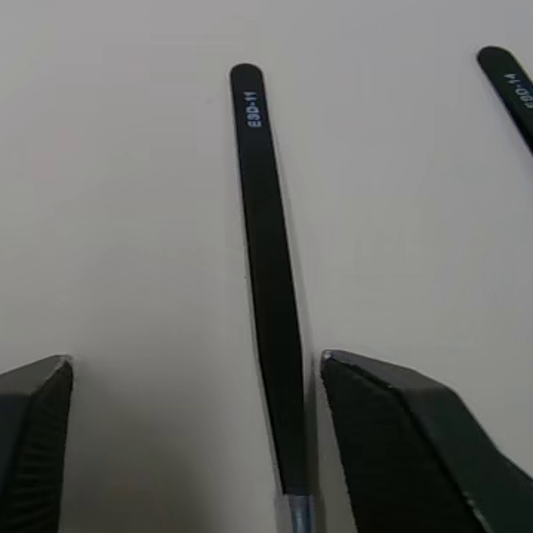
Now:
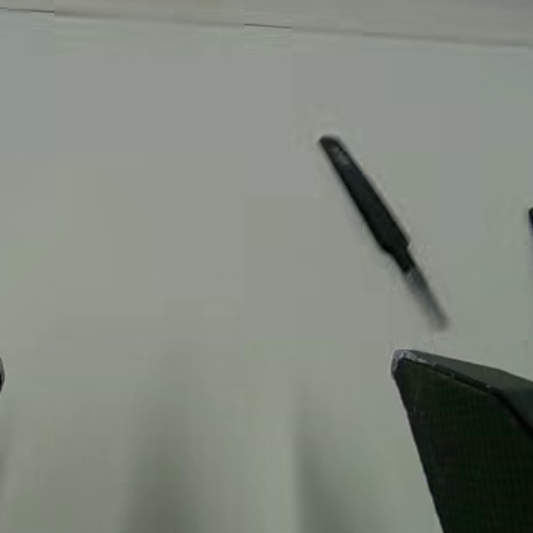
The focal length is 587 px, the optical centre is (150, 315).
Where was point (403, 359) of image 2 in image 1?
on the gripper
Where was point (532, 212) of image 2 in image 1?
out of view
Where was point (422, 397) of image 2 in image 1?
on the gripper
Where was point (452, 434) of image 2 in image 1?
on the gripper
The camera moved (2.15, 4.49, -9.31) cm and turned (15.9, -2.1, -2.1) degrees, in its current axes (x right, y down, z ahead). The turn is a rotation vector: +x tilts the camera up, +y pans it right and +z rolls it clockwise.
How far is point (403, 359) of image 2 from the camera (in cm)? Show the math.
Same point in image 1: it moves with the camera, so can't triangulate
Estimated depth ≈ 9.9 cm
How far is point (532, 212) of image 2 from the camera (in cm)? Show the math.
Same point in image 1: out of view, so can't triangulate
Estimated depth ≈ 20.9 cm
